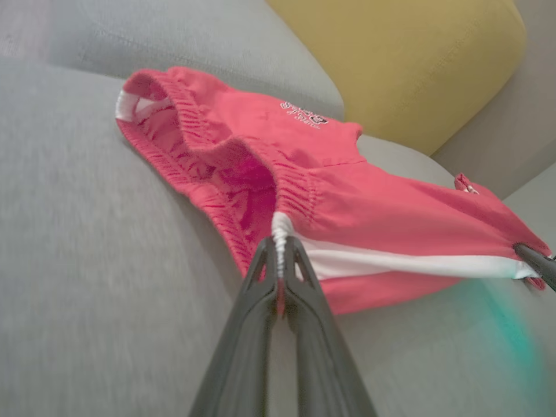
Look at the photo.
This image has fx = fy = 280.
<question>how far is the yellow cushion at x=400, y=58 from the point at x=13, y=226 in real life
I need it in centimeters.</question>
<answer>Approximately 73.7 centimeters</answer>
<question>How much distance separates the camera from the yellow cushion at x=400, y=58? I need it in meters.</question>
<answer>Approximately 0.641 meters</answer>
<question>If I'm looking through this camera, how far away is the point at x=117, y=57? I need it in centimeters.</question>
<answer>Approximately 39.9 centimeters</answer>
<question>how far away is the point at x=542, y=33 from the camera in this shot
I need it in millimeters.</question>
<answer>Approximately 667 millimeters</answer>
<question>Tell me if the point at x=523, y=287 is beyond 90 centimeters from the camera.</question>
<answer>No</answer>
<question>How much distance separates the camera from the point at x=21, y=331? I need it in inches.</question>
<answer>Approximately 4.0 inches</answer>
